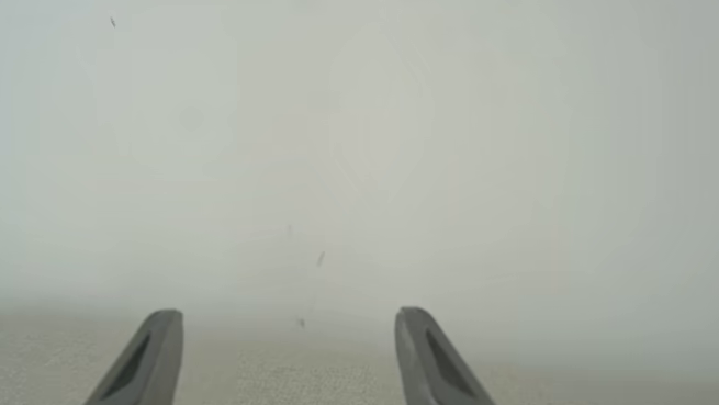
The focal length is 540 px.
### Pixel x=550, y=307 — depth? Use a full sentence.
The distance between the lens and pixel x=550, y=307 is 53.3 cm.

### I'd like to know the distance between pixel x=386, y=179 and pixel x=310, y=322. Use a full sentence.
The direct distance between pixel x=386, y=179 and pixel x=310, y=322 works out to 19.4 cm.

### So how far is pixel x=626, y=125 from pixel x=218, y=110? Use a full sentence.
A string stretched from pixel x=626, y=125 to pixel x=218, y=110 would measure 34.4 cm.

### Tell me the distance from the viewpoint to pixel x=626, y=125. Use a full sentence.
The camera sees pixel x=626, y=125 at a depth of 45.5 cm.

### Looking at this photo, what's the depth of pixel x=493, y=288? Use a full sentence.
Pixel x=493, y=288 appears at a camera distance of 53.6 cm.

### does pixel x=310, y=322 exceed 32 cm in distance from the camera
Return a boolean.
true

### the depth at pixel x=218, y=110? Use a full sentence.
Pixel x=218, y=110 lies at roughly 50.6 cm from the camera.

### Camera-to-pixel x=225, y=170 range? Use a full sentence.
The camera is separated from pixel x=225, y=170 by 53.3 cm.

